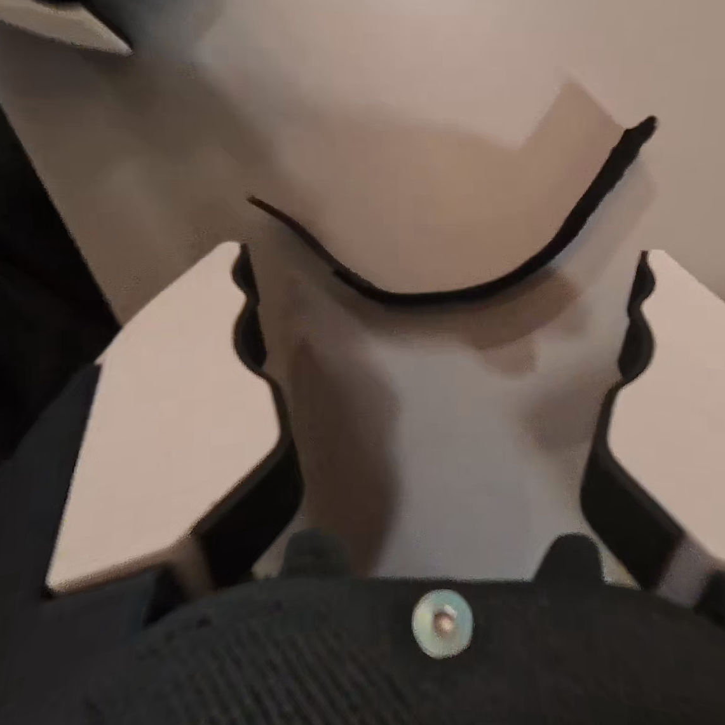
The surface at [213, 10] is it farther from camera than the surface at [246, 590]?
yes
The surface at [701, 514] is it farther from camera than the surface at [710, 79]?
no
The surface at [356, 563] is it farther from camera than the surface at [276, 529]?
yes
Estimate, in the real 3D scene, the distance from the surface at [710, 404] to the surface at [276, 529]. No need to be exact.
7 cm
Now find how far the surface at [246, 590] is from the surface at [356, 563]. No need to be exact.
13 cm
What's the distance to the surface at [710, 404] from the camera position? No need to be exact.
8 cm
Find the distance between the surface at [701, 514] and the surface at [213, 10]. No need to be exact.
20 cm
